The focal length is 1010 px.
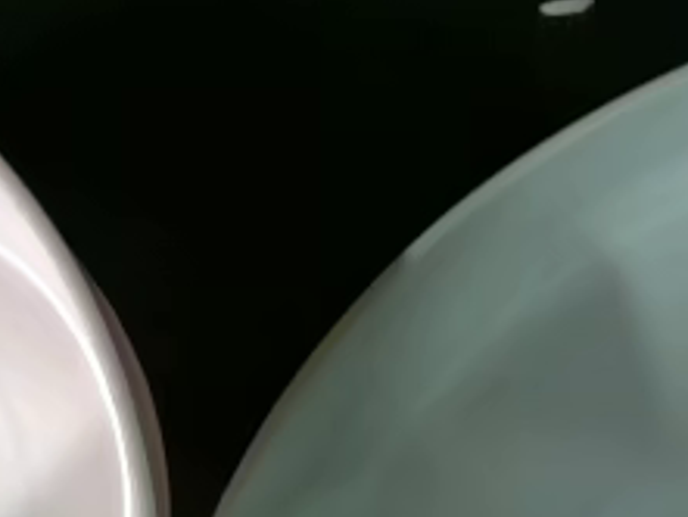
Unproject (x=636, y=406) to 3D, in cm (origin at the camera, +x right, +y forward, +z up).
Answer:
(3.1, 12.3, -1.6)

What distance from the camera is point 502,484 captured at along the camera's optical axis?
0.124 metres

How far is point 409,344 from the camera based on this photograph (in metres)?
0.118

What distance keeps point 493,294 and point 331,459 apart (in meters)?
0.026

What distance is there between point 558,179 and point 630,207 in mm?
10

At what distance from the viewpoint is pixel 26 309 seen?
0.416ft

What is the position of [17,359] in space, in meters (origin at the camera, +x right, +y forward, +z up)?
(-0.043, 0.127, -0.013)

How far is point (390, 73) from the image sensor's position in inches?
5.39

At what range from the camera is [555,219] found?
11.7 cm

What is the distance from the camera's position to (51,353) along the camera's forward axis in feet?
0.417

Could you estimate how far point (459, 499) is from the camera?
0.124 meters

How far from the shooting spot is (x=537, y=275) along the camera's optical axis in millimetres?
120

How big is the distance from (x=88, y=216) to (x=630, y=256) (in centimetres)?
6.9

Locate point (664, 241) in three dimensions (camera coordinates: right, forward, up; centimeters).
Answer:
(3.4, 12.0, 0.2)

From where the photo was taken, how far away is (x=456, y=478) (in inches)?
4.87
